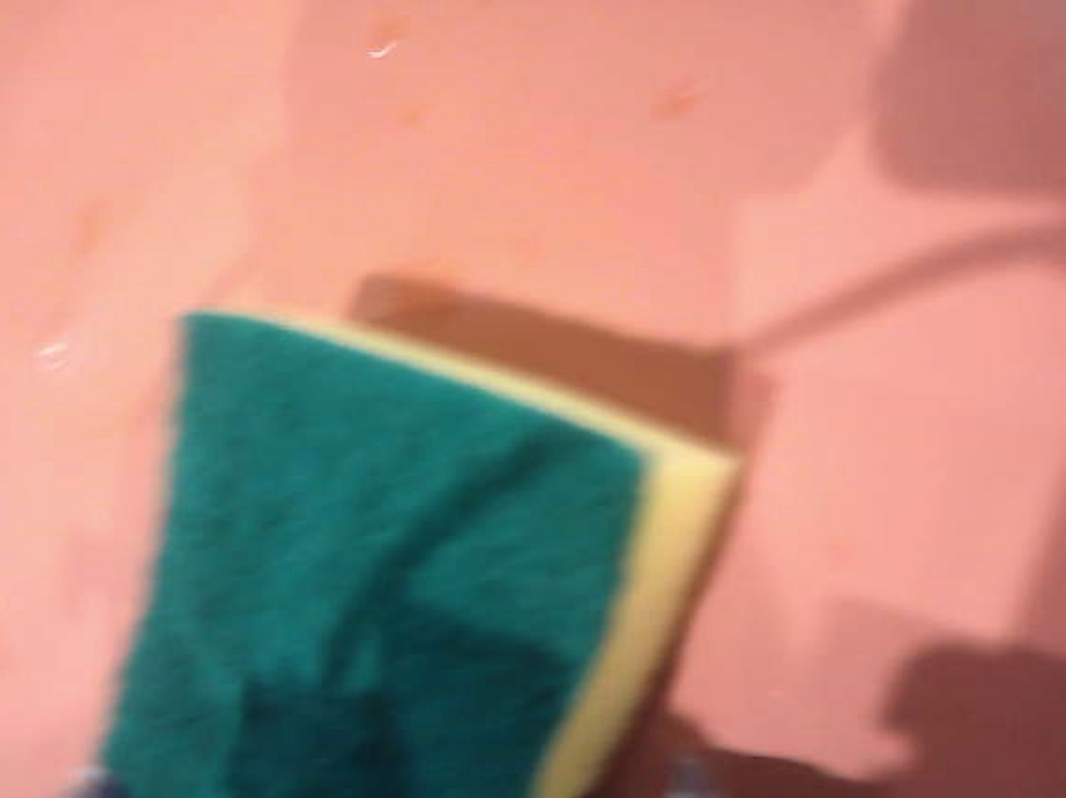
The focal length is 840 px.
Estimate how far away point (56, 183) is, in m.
0.182
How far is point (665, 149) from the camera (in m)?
0.105
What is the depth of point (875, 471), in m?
0.090
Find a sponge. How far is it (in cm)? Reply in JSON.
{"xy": [426, 562], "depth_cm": 9.6}
